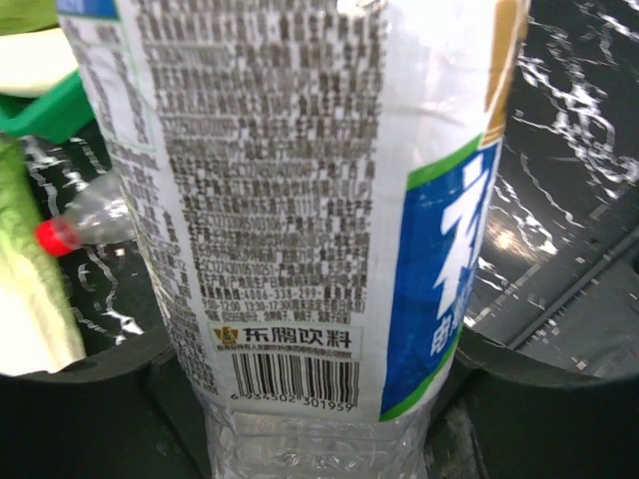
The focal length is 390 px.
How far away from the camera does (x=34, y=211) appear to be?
0.342 meters

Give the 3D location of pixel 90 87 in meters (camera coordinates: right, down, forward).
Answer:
(-0.032, -0.021, 0.053)

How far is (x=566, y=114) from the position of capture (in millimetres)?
387

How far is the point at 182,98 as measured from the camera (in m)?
0.051

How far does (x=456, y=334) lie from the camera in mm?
77

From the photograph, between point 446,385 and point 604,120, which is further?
point 604,120

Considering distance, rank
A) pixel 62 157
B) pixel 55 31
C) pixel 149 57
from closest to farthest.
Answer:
pixel 149 57
pixel 55 31
pixel 62 157

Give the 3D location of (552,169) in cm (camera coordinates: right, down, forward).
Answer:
(22.6, -7.2, 37.7)

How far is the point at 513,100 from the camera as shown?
0.391 meters

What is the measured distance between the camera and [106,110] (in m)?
0.054

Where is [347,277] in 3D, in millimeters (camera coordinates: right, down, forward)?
(4, 6, 64)

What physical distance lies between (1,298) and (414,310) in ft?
1.102

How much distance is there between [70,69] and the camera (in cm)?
33.9

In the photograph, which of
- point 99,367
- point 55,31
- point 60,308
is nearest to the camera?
point 99,367

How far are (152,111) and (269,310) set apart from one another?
3.7 cm

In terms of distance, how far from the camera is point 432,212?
0.059 metres

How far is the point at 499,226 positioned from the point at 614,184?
0.404ft

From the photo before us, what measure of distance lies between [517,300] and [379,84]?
0.360 metres

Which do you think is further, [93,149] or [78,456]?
[93,149]

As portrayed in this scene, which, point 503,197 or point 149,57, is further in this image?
point 503,197

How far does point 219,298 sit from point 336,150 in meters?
0.033

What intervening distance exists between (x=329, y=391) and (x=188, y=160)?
52 mm

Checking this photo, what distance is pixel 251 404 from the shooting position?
3.24 inches
